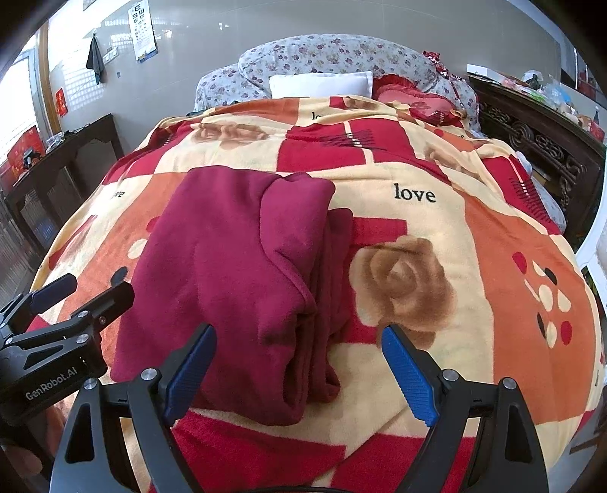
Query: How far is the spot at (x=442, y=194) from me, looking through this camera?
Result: Approximately 10.1 inches.
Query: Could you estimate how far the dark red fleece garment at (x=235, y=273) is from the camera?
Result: Approximately 6.2 inches.
